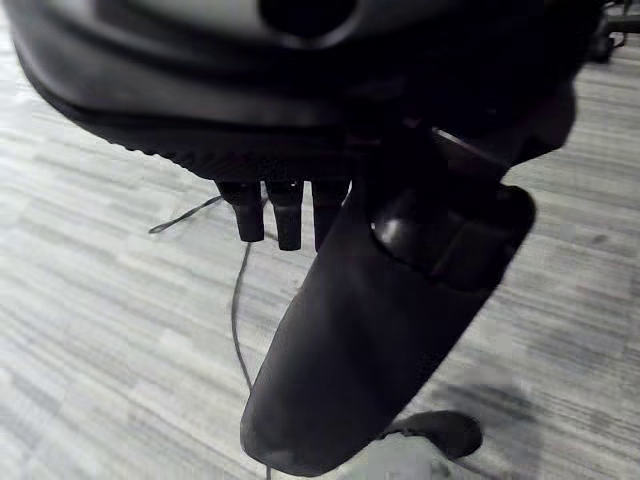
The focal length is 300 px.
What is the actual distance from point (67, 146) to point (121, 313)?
2.222 ft

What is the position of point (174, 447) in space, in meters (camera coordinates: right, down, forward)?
(-0.325, 0.393, 0.606)

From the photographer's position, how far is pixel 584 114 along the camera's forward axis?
0.674m

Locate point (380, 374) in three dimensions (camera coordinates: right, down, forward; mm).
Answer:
(12, 31, 77)

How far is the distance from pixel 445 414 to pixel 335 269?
0.512m

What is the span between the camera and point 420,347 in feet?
0.223

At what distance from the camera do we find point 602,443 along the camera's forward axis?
442 millimetres

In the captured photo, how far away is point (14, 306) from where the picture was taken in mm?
799

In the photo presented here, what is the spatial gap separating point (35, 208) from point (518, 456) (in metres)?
1.367

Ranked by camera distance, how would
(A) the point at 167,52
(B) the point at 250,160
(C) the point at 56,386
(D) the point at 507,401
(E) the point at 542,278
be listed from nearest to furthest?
(A) the point at 167,52
(B) the point at 250,160
(D) the point at 507,401
(E) the point at 542,278
(C) the point at 56,386

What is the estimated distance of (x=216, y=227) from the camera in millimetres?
778

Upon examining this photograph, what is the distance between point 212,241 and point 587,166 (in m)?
0.865

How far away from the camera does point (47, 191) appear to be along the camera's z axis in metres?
0.935

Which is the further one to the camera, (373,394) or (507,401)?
(507,401)

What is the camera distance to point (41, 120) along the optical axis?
1.070m

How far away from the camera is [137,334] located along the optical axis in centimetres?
70.9

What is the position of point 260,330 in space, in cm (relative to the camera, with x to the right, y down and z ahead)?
(-16.4, 17.0, 65.8)

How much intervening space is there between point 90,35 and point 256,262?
0.689m

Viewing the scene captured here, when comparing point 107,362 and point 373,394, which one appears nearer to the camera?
point 373,394

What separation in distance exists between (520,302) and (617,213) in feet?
0.905

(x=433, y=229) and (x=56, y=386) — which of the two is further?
(x=56, y=386)

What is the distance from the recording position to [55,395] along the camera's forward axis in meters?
0.688

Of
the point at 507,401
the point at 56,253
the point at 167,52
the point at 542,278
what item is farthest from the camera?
the point at 56,253
